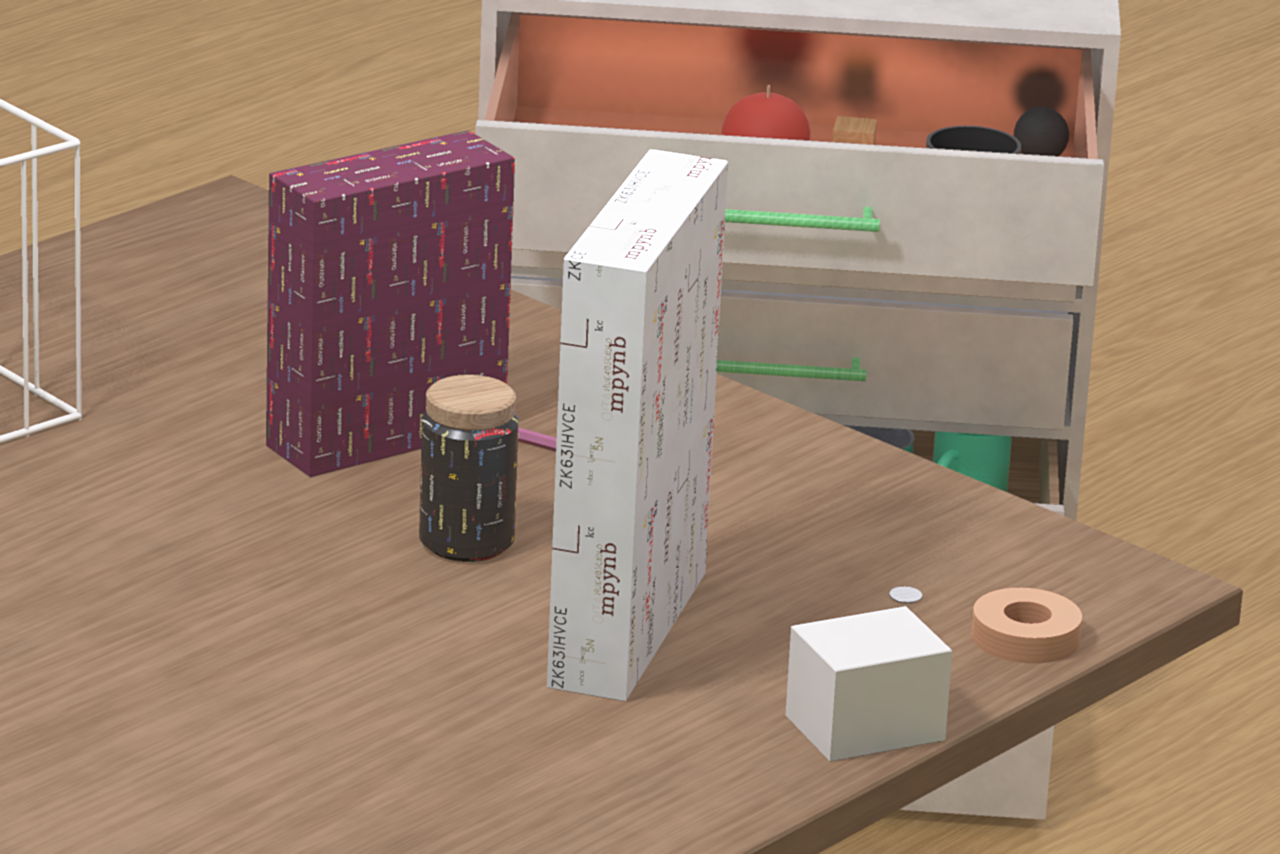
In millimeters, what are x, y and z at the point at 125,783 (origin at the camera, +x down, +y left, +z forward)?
(218, 315, 2942)

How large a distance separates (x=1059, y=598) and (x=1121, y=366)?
196.7 centimetres

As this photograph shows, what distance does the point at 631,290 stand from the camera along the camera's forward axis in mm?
2945

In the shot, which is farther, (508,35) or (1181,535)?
(1181,535)

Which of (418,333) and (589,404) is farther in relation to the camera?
(418,333)

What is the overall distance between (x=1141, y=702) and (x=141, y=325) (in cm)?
125.6

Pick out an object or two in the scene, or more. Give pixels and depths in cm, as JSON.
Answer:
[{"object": "jar", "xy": [468, 468], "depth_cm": 319.7}]

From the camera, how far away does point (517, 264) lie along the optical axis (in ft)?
14.13

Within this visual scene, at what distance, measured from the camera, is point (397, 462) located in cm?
336.8

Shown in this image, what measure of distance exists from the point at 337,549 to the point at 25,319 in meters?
0.29

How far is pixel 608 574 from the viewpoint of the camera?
303.0 cm

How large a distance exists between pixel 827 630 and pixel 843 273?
1294 millimetres

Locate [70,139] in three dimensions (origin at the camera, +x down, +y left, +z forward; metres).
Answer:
(-0.199, 0.393, 3.321)

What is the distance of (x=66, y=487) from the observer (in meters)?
3.31

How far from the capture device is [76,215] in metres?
3.34

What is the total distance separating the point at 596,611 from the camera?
3.04 m

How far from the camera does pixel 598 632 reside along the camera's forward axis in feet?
10.01

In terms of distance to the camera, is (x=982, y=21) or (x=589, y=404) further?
(x=982, y=21)
